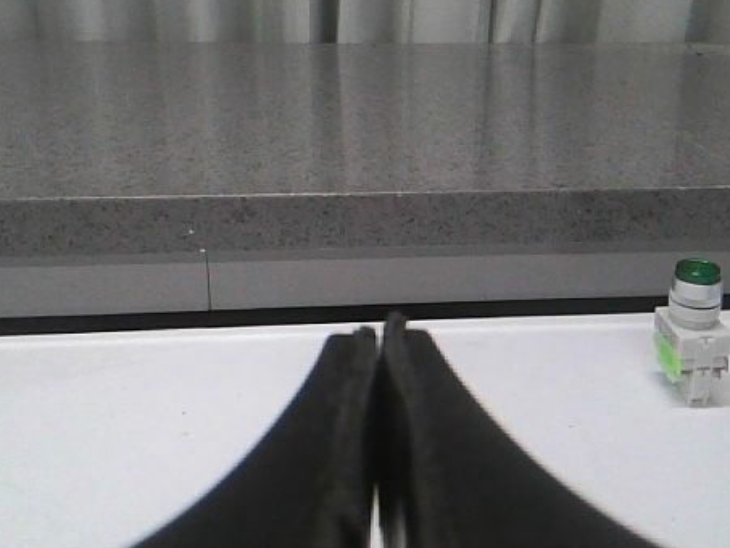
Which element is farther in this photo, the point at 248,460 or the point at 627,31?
the point at 627,31

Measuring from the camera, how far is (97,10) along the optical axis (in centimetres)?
106.7

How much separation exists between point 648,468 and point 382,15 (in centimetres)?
85.5

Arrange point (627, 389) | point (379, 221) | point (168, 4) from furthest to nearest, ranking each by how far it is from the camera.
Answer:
point (168, 4), point (379, 221), point (627, 389)

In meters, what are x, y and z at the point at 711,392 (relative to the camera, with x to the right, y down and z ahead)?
(0.204, 0.069, 0.475)

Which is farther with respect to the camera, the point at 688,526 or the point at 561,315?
the point at 561,315

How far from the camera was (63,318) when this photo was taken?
0.545 m

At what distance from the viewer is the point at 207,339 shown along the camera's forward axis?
53.0cm

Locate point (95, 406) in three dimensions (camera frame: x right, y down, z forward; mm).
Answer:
(-153, 75, 463)

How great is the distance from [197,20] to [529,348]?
78.0cm

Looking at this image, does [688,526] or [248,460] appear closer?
[248,460]

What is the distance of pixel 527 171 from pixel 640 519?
254 mm

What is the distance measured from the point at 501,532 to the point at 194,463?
0.373 meters

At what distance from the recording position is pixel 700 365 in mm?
449

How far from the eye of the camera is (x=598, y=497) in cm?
39.6

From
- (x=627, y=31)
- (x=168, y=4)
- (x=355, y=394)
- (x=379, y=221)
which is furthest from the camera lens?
(x=627, y=31)

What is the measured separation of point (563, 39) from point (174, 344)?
84.3cm

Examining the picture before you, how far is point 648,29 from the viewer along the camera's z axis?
116.0 cm

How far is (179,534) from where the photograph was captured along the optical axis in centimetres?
6.8

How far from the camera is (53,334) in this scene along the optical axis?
538 mm

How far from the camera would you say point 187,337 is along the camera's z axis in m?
0.532

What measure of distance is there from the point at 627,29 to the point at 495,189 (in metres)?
0.784

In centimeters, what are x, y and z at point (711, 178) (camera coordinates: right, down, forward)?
(23.8, -6.6, 53.9)
